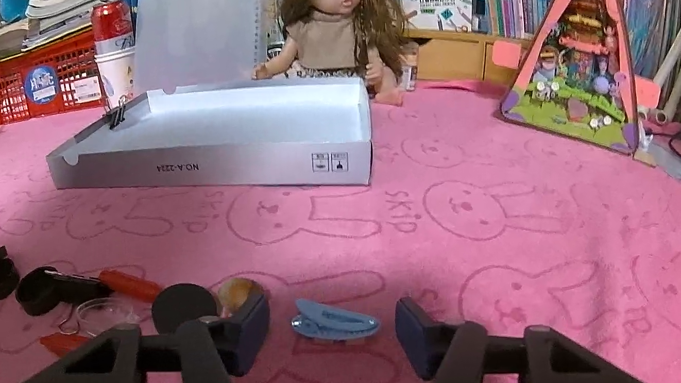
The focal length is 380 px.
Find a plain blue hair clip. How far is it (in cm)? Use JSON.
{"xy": [335, 326], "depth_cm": 16.2}
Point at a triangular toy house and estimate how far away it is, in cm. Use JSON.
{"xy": [580, 63], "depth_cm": 35.6}
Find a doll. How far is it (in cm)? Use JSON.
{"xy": [338, 21], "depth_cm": 47.4}
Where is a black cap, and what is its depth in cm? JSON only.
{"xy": [41, 295], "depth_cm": 17.4}
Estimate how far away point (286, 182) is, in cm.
28.6
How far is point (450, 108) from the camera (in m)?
0.472
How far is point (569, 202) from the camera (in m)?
0.267
